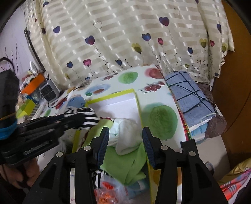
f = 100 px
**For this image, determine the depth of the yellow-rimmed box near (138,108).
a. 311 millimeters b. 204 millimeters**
b.

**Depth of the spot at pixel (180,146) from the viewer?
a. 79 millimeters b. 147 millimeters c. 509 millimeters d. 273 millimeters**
b.

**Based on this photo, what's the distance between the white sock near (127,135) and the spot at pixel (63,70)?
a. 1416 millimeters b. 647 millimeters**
b.

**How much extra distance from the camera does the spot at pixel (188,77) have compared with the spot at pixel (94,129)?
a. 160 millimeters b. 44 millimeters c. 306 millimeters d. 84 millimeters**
c.

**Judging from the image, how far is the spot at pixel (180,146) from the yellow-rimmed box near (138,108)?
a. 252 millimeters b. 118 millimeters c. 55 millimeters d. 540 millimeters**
b.

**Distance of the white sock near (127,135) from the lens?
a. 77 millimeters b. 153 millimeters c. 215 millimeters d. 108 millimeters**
b.

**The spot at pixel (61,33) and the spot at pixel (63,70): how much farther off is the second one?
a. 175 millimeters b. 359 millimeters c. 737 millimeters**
a.

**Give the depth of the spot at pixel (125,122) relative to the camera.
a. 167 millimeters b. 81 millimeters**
a.

